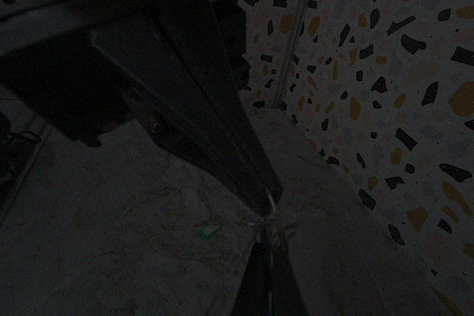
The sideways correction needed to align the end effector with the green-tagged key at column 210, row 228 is eleven centimetres to the left.
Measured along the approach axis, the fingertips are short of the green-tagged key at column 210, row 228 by twenty-three centimetres.
